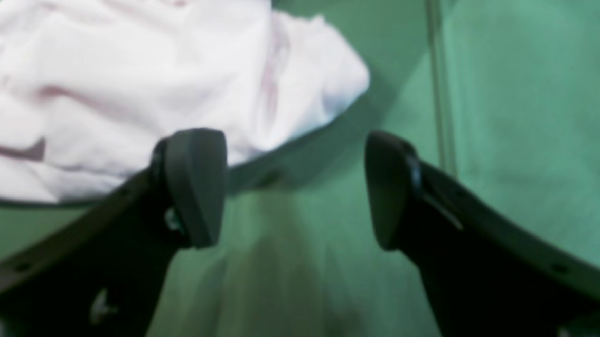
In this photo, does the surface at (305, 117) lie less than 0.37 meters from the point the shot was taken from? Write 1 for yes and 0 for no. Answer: 1
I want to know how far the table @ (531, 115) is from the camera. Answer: ~0.173 meters
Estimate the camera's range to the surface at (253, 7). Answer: ~0.202 meters
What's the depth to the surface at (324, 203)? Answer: ~0.174 meters
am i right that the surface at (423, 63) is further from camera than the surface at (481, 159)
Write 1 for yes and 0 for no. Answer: 1
